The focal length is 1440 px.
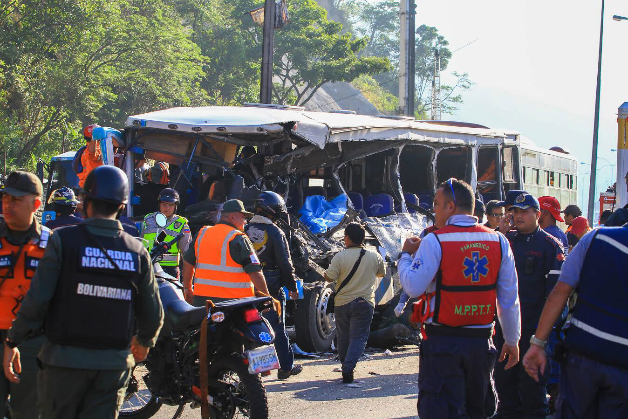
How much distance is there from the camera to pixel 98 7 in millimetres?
52937

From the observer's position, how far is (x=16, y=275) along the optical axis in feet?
25.8

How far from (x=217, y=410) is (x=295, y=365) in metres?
5.59

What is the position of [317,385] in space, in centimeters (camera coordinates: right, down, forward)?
(4, 176, 1442)

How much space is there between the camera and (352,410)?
491 inches

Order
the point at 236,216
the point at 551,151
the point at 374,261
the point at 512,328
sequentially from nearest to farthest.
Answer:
the point at 512,328, the point at 236,216, the point at 374,261, the point at 551,151

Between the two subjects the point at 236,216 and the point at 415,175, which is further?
the point at 415,175

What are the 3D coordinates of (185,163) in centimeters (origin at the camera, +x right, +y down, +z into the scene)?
(-169, -60, 1892)

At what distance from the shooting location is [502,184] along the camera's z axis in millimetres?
27016

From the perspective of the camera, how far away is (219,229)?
11.8 m

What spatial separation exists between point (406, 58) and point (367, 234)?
27745 millimetres

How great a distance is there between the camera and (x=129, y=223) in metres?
17.2

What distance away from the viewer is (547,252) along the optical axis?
36.4ft

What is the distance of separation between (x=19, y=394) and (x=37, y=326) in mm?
1557

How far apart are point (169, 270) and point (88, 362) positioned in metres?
9.93

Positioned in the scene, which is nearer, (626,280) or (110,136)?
(626,280)

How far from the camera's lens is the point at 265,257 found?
45.7 ft

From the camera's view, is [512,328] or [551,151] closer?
[512,328]

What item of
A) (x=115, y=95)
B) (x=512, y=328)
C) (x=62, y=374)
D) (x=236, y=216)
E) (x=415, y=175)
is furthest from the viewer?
(x=115, y=95)

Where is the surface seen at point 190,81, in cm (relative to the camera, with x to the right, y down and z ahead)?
(-644, -665, 7494)

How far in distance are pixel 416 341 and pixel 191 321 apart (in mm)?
9750

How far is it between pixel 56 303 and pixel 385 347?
13765mm

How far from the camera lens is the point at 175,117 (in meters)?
18.5
